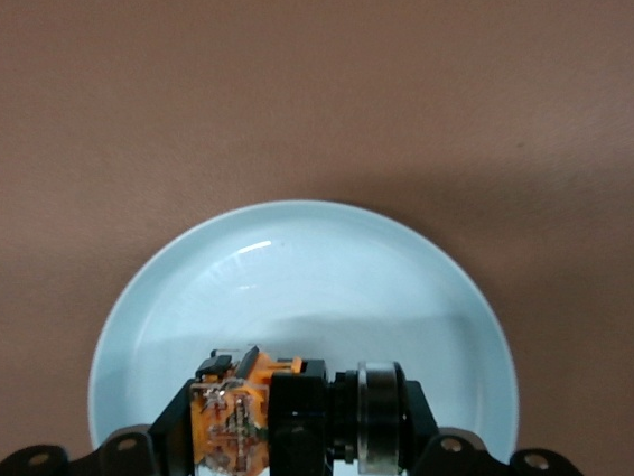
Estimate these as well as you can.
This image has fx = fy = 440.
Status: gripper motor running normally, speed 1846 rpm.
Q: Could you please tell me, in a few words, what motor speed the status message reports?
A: 1846 rpm
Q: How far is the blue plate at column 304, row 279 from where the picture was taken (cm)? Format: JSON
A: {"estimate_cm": 19.4}
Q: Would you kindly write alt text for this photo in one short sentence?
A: A pale blue plate rests on a plain brown surface behind black and orange gripper parts.
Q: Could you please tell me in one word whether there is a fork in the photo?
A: No
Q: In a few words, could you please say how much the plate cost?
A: Sorry, I can't tell its price.
